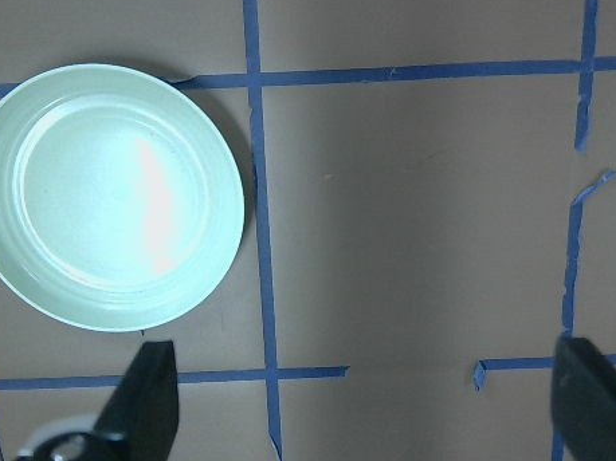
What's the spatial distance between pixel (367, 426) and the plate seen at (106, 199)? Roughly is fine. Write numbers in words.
eleven inches
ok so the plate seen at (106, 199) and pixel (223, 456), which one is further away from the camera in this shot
pixel (223, 456)
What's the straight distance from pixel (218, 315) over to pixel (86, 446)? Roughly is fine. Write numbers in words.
sixteen inches
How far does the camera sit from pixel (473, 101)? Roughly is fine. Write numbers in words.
eighteen inches
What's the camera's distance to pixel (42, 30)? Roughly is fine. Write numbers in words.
seventeen inches
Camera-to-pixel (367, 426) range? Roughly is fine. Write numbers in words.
twenty-one inches
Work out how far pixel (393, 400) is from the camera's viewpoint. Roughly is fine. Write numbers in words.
twenty inches
